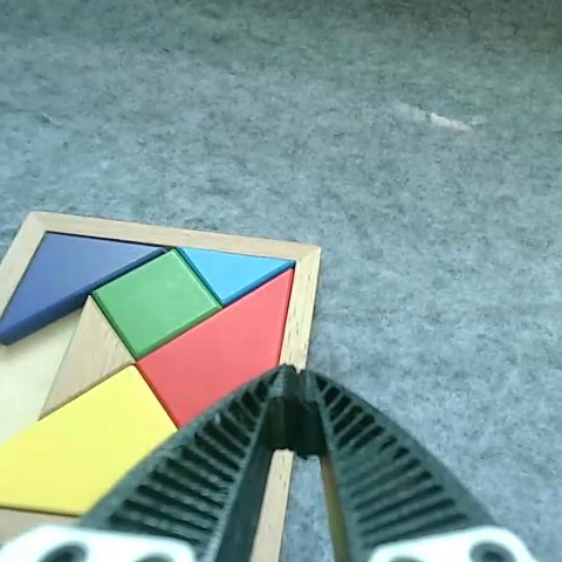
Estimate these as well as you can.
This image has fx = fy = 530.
Input: Suppose the image is mirrored top-to-bottom; is the yellow triangle located at (56,467) then positioned higher in it than the green square?
Output: yes
Input: After a horizontal flip (left swapped with right), which half of the image would the green square be in, left or right?
Output: right
Input: Suppose the yellow triangle located at (56,467) stays put and the green square gets nudged toward it. Seen from the camera, does the green square slide right or left?
Output: left
Input: If a robot asked for the item further left, in the camera's view, chose wrongly, which did it take, the red triangle located at (234,345) or the yellow triangle located at (56,467)?
Output: the red triangle
Input: Ranked by vertical place in the image, with rank 1 nearest the top edge, which of the red triangle located at (234,345) or the yellow triangle located at (56,467) has the higher-numbered rank?
Output: the yellow triangle
